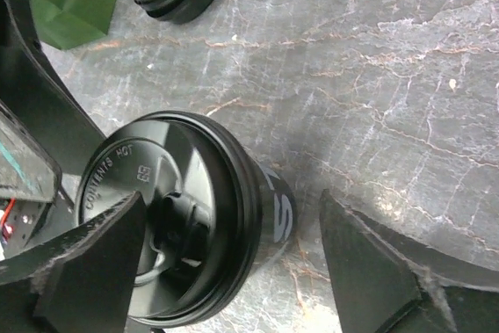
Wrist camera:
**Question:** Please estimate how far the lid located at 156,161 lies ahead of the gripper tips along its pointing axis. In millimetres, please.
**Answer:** 13 mm

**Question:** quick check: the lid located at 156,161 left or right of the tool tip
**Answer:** left

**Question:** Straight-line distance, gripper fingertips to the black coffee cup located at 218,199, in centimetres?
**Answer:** 1.5 cm

